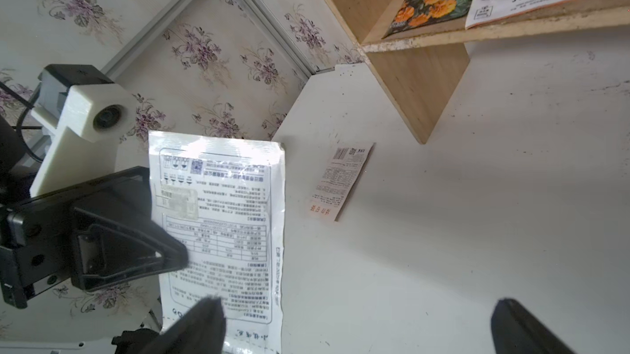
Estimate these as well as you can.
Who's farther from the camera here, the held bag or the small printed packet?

The small printed packet

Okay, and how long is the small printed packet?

About 0.163 m

